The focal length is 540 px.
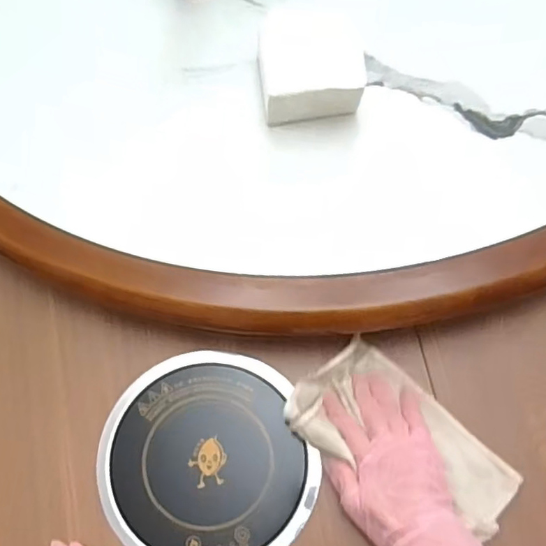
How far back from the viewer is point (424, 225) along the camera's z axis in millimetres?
519

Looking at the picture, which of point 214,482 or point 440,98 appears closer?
point 214,482

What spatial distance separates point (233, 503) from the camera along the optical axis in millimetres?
495

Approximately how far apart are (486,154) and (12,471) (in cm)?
56.1

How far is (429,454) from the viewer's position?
1.545ft

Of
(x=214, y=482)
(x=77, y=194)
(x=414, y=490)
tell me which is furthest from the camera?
(x=77, y=194)

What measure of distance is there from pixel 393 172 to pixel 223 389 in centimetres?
26.9

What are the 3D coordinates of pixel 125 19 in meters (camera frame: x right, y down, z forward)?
(-0.159, -0.264, 0.621)

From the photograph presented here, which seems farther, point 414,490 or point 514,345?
point 514,345

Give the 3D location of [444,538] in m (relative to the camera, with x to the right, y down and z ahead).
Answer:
(0.138, 0.213, 0.407)

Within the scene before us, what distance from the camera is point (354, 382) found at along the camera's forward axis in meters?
0.52

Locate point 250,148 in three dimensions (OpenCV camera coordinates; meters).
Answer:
(-0.024, -0.122, 0.572)

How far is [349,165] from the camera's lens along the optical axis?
0.55 m

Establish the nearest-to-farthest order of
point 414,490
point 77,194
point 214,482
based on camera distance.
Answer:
point 414,490 → point 214,482 → point 77,194

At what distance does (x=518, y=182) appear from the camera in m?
0.53

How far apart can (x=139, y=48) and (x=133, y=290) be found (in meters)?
0.27

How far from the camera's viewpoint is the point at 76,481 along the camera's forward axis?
511mm

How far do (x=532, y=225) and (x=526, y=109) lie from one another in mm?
120

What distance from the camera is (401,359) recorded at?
537 millimetres

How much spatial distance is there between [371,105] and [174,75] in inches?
8.13

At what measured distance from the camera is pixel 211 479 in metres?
0.50

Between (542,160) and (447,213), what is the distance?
0.10m
